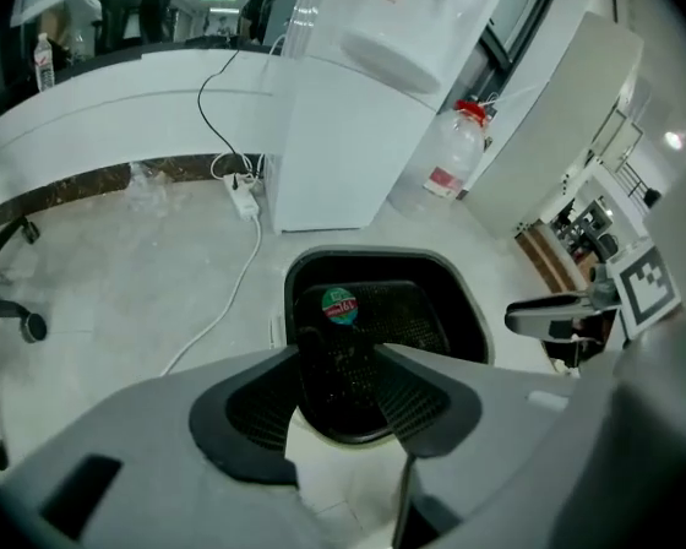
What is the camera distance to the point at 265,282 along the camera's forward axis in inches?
15.88

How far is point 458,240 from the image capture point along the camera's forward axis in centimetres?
84.9

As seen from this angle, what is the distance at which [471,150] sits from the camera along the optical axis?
1.620 ft

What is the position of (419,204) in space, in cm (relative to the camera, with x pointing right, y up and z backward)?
(32.6, 29.4, -71.8)

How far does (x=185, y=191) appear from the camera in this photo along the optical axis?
0.430 metres

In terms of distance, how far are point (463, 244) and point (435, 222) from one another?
18.9cm

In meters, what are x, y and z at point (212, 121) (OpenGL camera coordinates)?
(-0.364, 0.417, -0.347)

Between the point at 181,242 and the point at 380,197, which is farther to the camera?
the point at 380,197

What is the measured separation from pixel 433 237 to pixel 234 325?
0.803m

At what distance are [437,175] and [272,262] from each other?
2.108 feet

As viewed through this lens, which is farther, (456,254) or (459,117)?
(456,254)

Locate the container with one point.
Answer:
(436, 304)

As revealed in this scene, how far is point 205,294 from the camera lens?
1.107 ft

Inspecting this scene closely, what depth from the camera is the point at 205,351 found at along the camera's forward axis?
28.9cm

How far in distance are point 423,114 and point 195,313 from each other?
2.046 ft

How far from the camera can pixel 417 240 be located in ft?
2.332

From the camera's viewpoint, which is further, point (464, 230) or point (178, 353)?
point (464, 230)

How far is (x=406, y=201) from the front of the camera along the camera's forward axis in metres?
0.733
